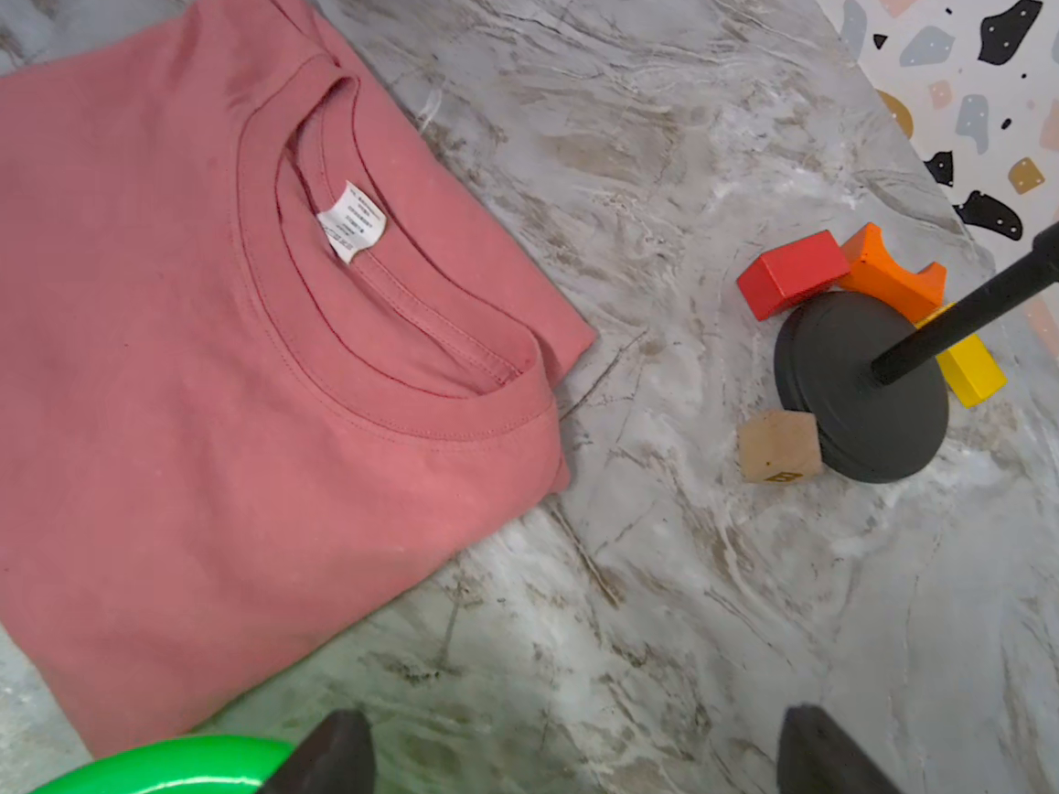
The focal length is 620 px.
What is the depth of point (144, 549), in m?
0.241
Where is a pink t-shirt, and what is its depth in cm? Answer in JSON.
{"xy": [142, 367], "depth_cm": 26.4}
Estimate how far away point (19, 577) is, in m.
0.227
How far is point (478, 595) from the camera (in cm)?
27.3
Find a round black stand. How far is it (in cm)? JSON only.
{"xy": [860, 385], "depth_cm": 34.9}
